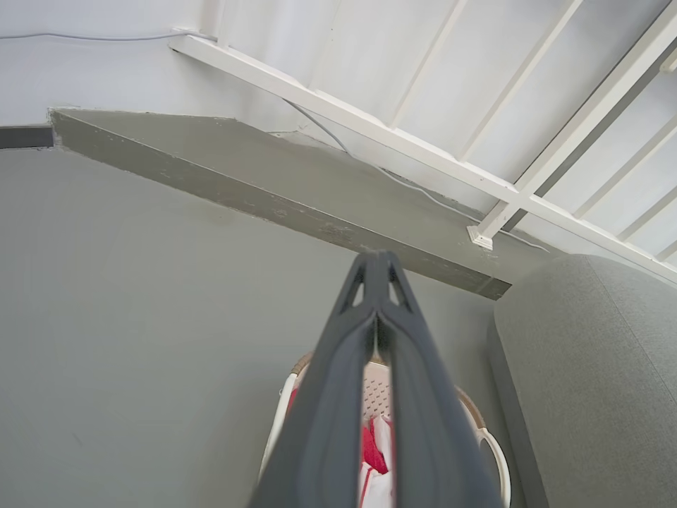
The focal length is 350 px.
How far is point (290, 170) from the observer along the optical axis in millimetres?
809

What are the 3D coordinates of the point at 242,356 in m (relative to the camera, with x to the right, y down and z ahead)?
(-0.146, 0.157, 0.543)

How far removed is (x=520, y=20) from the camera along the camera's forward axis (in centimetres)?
78.0

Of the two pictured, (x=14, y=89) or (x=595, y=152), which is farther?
(x=595, y=152)

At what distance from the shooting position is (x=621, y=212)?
3.103 ft

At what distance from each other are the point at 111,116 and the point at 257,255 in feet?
1.288

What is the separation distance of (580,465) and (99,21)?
98.4 cm

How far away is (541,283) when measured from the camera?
0.607 metres

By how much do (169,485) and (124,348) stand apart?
0.186 m

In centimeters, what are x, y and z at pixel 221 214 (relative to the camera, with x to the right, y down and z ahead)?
(-23.9, -8.1, 72.0)

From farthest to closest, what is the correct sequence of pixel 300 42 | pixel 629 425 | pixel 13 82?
pixel 300 42 > pixel 13 82 > pixel 629 425

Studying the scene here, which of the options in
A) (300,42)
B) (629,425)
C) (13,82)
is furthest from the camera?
(300,42)

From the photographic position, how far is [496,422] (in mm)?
633

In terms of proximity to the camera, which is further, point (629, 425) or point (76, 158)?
point (76, 158)

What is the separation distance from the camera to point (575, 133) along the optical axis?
731mm

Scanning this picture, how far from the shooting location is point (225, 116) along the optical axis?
85.3cm

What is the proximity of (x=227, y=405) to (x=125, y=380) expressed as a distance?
0.133m

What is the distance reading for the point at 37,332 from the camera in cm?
45.5

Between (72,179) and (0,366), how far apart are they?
351mm

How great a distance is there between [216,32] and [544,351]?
0.832m

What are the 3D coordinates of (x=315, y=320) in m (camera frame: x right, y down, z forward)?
(-0.041, 0.122, 0.639)

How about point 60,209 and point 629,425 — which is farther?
point 60,209

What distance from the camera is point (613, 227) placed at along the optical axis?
3.179ft
